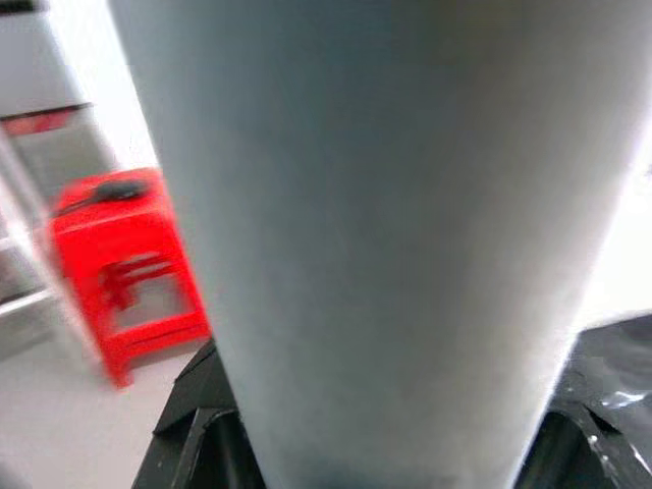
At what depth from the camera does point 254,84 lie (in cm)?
3.7

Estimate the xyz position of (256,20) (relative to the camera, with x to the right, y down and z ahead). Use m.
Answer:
(-0.006, -0.019, 0.035)

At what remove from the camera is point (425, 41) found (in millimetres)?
32

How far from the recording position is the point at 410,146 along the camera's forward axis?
38 millimetres

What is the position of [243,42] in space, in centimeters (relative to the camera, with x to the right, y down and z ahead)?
(-0.7, -1.7, 3.5)

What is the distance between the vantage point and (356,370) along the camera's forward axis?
0.05m

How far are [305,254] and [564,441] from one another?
0.177 ft

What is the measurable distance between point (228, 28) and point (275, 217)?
0.02 metres

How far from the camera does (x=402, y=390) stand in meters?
0.05

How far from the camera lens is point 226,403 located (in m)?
0.07

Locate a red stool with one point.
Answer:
(123, 275)

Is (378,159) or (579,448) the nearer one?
(378,159)

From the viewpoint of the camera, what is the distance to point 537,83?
0.111 ft

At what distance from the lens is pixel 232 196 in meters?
0.04
